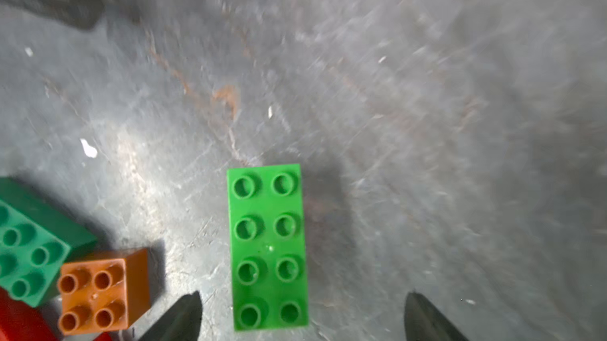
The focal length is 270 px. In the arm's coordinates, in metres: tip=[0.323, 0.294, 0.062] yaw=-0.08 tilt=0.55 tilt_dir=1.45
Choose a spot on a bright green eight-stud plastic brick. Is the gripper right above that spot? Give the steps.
Bright green eight-stud plastic brick: at (267, 247)
Where the gripper would land: (304, 288)
Gap right in the picture ≈ -0.015 m
Gap up in the picture ≈ 0.016 m
Picture right, in the arm's axes = (cos(yaw), sin(yaw)) = (cos(-0.08), sin(-0.08)) = (0.997, -0.080)
Picture up, in the arm's axes = (-sin(yaw), cos(yaw)) = (0.080, 0.997)
Move = gap right · picture right + gap up · picture up = -0.015 · (0.997, -0.080) + 0.016 · (0.080, 0.997) = (-0.014, 0.017) m
New position = tip + move = (0.323, 0.294) + (-0.014, 0.017) = (0.309, 0.311) m
Distance to move = √((-0.014)² + 0.017²) = 0.022 m
Lined up (within 0.02 m)? 0.022 ≥ 0.02, so no
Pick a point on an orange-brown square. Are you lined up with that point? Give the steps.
Orange-brown square: at (102, 291)
Where the gripper would land: (304, 288)
Gap right in the picture ≈ -0.099 m
Gap up in the picture ≈ -0.009 m
Picture right, in the arm's axes = (cos(yaw), sin(yaw)) = (cos(-0.08), sin(-0.08)) = (0.997, -0.080)
Picture up, in the arm's axes = (-sin(yaw), cos(yaw)) = (0.080, 0.997)
Move = gap right · picture right + gap up · picture up = -0.099 · (0.997, -0.080) + (-0.009) · (0.080, 0.997) = (-0.099, -0.001) m
New position = tip + move = (0.323, 0.294) + (-0.099, -0.001) = (0.224, 0.293) m
Distance to move = √((-0.099)² + (-0.001)²) = 0.099 m
Lined up (within 0.02 m)? 0.099 ≥ 0.02, so no
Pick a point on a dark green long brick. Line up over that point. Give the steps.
Dark green long brick: at (7, 236)
Where the gripper would land: (304, 288)
Gap right in the picture ≈ -0.144 m
Gap up in the picture ≈ 0.017 m
Picture right, in the arm's axes = (cos(yaw), sin(yaw)) = (cos(-0.08), sin(-0.08)) = (0.997, -0.080)
Picture up, in the arm's axes = (-sin(yaw), cos(yaw)) = (0.080, 0.997)
Move = gap right · picture right + gap up · picture up = -0.144 · (0.997, -0.080) + 0.017 · (0.080, 0.997) = (-0.142, 0.028) m
New position = tip + move = (0.323, 0.294) + (-0.142, 0.028) = (0.181, 0.322) m
Distance to move = √((-0.142)² + 0.028²) = 0.145 m
Lined up before moving (within 0.02 m)? 0.145 ≥ 0.02, so no
